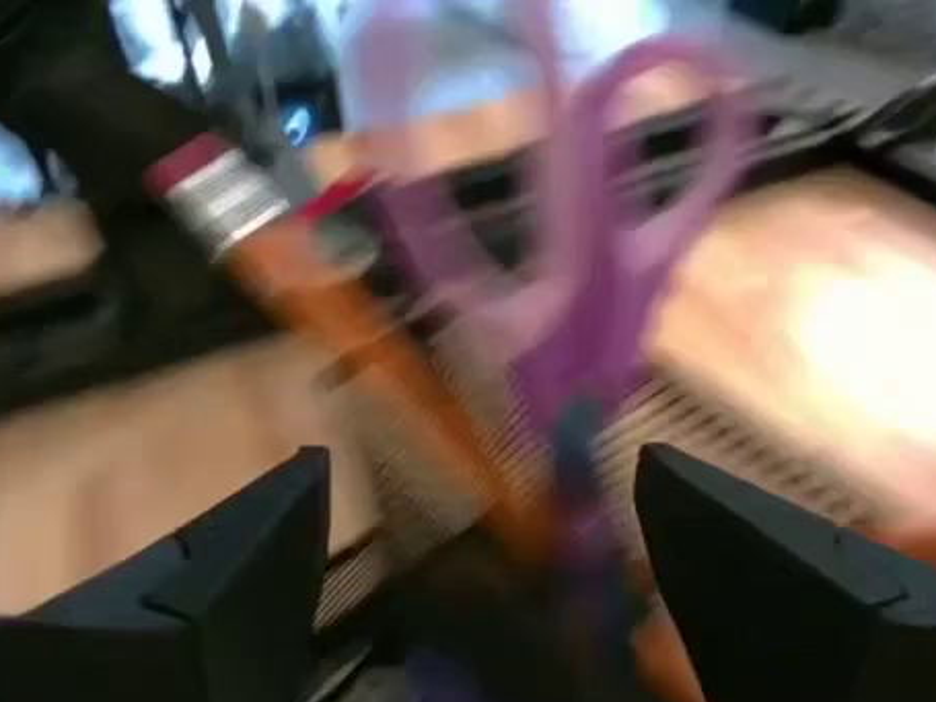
In 3D, how far are the fingertips from the purple-handled scissors near <572, 268>? Report lengths in cm.
Answer: 3.8 centimeters
Is the red eraser near <192, 163> located on the left relative to the gripper in this image?
Answer: Yes
From the fingertips, how far forward (along the gripper axis) is the red eraser near <192, 163>? Report lengths in cm.
Answer: 14.9 centimeters
Is it an upward or downward move in the gripper's image to point at the red eraser near <192, 163>?
Answer: Up
